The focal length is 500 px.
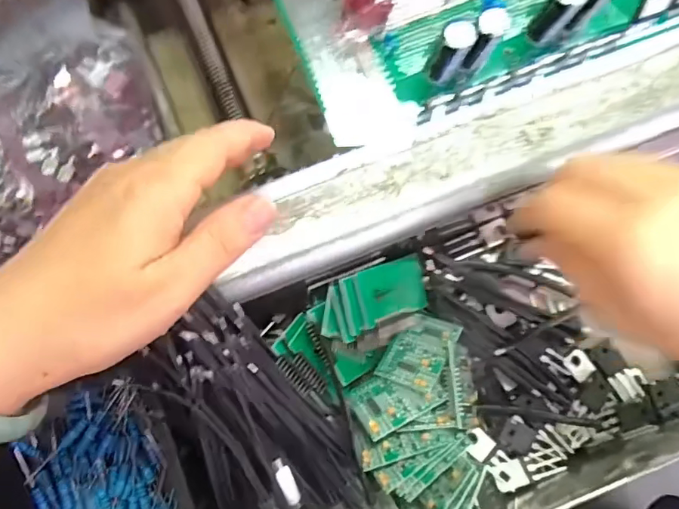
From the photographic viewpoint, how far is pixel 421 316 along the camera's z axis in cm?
29.0

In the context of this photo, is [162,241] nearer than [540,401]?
Yes

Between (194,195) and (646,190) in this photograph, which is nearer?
(194,195)

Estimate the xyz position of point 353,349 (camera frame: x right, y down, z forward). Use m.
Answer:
(0.006, 0.053, 0.271)

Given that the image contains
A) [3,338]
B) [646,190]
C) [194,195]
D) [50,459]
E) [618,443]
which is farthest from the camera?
[618,443]

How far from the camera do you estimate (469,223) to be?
321 millimetres

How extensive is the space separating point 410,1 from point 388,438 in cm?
23.8

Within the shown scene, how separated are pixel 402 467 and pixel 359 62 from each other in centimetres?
21.8

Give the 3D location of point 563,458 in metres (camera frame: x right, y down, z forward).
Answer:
(0.123, 0.116, 0.285)

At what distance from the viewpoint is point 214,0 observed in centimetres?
39.6

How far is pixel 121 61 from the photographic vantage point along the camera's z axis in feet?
1.01

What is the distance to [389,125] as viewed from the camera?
0.930 ft

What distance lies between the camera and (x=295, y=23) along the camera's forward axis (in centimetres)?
28.9

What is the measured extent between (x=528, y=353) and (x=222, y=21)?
1.053ft

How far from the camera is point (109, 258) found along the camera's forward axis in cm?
15.7

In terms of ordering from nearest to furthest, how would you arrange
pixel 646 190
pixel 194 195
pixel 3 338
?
pixel 3 338 → pixel 194 195 → pixel 646 190

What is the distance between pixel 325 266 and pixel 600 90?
170 millimetres

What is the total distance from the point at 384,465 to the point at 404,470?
11 millimetres

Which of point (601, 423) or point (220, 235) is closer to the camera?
point (220, 235)

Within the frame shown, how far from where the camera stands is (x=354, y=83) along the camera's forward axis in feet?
0.93

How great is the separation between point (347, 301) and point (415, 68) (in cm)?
13.3

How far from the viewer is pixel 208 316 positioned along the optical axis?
0.23m

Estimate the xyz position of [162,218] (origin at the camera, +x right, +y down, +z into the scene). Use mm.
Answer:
(-63, -12, 169)
